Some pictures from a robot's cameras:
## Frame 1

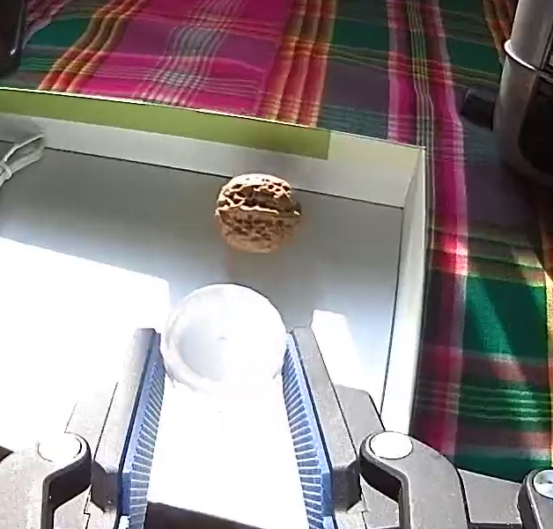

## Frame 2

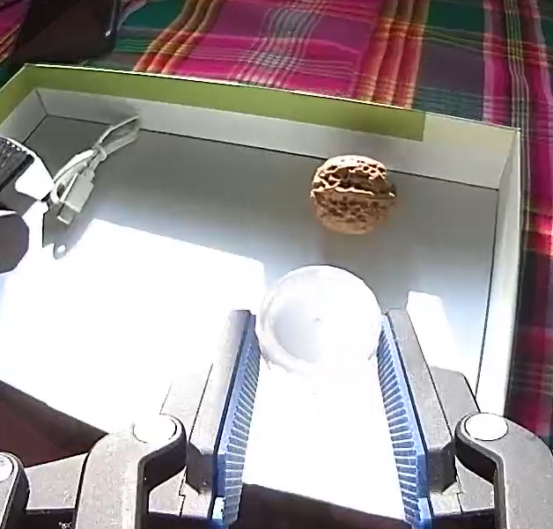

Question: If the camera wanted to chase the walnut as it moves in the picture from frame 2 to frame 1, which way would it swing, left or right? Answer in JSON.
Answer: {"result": "left"}

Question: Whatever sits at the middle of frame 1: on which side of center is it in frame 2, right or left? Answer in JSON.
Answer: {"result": "right"}

